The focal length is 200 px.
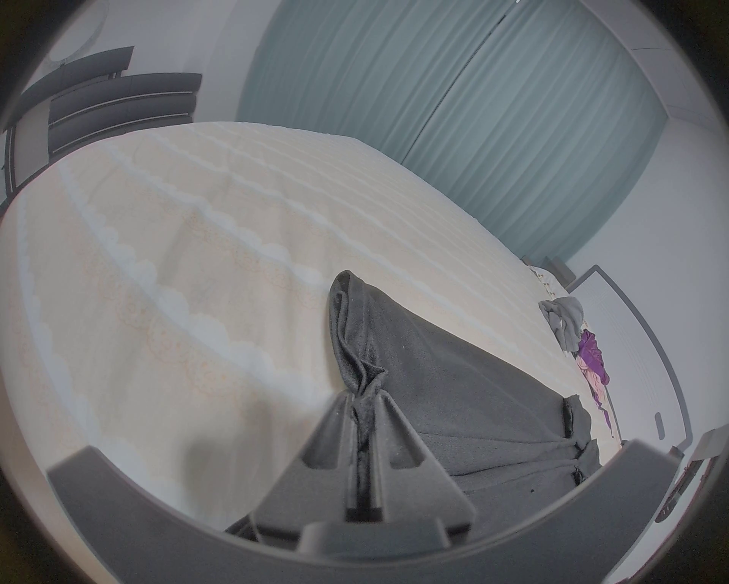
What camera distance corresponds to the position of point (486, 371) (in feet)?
0.549

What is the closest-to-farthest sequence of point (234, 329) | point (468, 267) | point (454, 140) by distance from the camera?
1. point (234, 329)
2. point (468, 267)
3. point (454, 140)

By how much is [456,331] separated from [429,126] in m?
1.523

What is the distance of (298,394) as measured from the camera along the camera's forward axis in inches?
3.58

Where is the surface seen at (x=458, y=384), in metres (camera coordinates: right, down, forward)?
(0.074, 0.073, 0.137)

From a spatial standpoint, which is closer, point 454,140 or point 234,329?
point 234,329

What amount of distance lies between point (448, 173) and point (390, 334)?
5.066 ft

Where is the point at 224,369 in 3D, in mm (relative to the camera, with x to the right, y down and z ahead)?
(-68, 38, 80)

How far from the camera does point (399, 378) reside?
0.118 metres

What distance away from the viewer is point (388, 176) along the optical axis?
0.570 meters

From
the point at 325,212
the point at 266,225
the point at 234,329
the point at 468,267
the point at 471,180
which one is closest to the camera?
the point at 234,329

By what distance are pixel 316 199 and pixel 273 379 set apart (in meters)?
0.212

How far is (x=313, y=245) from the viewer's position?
17.0 centimetres

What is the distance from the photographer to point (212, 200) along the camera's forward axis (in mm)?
140

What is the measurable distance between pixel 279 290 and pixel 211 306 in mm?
44

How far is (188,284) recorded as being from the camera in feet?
0.305

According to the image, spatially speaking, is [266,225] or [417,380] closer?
[417,380]

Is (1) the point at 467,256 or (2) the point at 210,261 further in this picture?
(1) the point at 467,256

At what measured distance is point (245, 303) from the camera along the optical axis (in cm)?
10.7

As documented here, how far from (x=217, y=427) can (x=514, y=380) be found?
268mm

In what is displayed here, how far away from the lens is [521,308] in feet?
1.290

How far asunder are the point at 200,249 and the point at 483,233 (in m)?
1.007

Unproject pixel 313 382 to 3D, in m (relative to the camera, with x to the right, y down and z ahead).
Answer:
(-0.027, 0.049, 0.099)
